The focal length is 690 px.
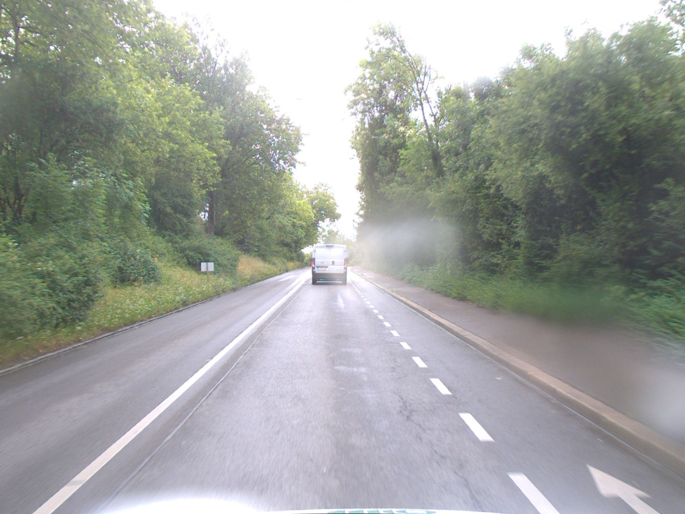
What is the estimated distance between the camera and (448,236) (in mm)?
29460

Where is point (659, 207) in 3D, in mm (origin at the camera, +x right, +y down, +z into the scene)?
(4483, -661, 9760)

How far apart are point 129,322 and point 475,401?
479 inches

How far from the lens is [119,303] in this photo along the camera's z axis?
717 inches

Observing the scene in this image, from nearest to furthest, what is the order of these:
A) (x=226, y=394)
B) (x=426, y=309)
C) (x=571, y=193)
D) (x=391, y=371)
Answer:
(x=226, y=394) → (x=391, y=371) → (x=571, y=193) → (x=426, y=309)

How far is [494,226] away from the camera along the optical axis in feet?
68.5

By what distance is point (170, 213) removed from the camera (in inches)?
1498

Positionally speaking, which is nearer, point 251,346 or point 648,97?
point 648,97

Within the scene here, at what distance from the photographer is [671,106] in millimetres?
10361

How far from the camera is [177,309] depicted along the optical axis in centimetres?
2291

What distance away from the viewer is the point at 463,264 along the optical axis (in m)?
25.9

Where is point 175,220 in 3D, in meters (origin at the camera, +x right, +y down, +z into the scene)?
(-9.12, -1.90, 37.81)

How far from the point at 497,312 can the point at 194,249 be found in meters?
23.2

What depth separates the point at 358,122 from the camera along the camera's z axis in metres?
48.9

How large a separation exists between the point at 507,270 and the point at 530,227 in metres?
3.82

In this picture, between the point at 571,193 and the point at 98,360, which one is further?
the point at 571,193

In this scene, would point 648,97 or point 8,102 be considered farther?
point 8,102

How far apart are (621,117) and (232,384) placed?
6.97 m

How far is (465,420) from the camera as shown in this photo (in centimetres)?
669

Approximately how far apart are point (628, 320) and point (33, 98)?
1532 centimetres

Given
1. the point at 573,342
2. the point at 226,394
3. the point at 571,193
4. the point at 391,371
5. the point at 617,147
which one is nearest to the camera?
the point at 226,394

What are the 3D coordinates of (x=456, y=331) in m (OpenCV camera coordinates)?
(2.35, 1.47, 14.29)

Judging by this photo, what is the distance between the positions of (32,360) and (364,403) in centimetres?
686
